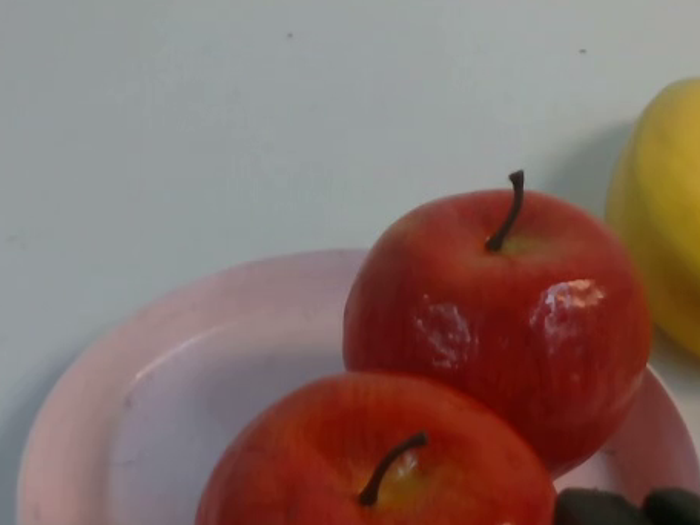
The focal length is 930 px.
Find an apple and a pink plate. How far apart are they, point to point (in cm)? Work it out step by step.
Apple: pixel (501, 295), depth ≈ 21.9 cm
Pink plate: pixel (132, 430), depth ≈ 29.2 cm
Offset across the image ≈ 10.4 cm
Depth offset = 29.2 - 21.9 = 7.3 cm
Straight-line distance = sqrt(offset across the image^2 + depth offset^2) = sqrt(10.4^2 + 7.3^2) = 12.7 cm
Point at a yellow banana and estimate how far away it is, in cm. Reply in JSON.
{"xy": [699, 261], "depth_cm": 29.0}
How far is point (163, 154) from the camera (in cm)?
42.5
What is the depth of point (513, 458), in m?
0.184
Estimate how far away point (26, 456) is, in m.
0.264
